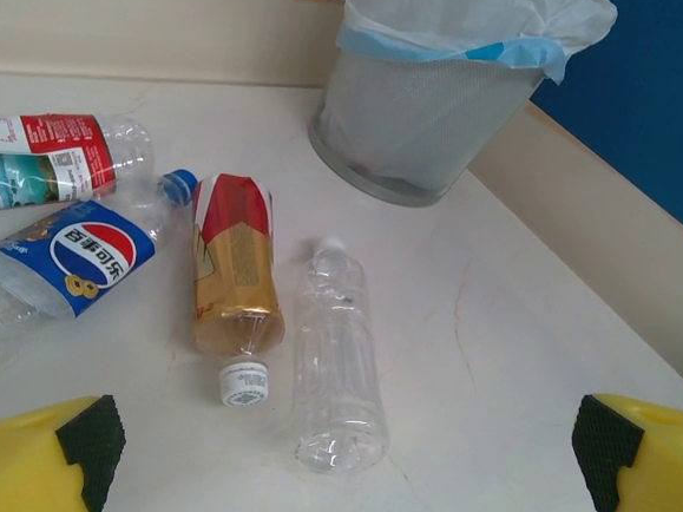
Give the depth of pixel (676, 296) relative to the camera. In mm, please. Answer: 616 millimeters
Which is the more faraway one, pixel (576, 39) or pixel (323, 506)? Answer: pixel (576, 39)
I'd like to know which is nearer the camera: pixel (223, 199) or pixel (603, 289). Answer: pixel (223, 199)
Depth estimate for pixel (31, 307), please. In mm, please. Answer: 274 millimeters
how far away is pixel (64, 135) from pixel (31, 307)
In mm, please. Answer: 155 millimeters
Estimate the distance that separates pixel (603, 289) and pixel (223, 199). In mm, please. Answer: 582 millimeters
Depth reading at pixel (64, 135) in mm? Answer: 358 millimeters
